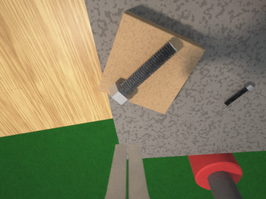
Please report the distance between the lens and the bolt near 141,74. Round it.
18 centimeters
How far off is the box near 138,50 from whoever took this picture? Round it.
18 centimeters
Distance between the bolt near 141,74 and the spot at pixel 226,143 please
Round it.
24 centimeters
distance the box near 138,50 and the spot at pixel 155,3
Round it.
6 centimeters
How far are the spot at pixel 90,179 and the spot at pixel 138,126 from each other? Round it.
131 centimeters
